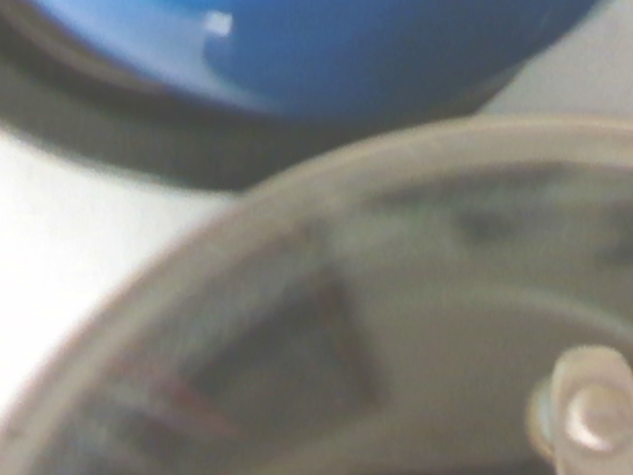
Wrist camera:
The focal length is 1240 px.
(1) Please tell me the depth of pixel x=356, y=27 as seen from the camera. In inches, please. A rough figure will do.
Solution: about 8 inches
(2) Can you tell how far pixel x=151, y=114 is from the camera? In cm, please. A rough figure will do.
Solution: about 28 centimetres
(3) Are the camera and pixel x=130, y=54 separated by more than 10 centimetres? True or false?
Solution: true
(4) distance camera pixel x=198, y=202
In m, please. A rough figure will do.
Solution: about 0.28 metres
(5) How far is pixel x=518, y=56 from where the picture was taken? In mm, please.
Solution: about 223 millimetres
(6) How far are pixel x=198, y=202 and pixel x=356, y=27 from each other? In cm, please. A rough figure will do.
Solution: about 9 centimetres
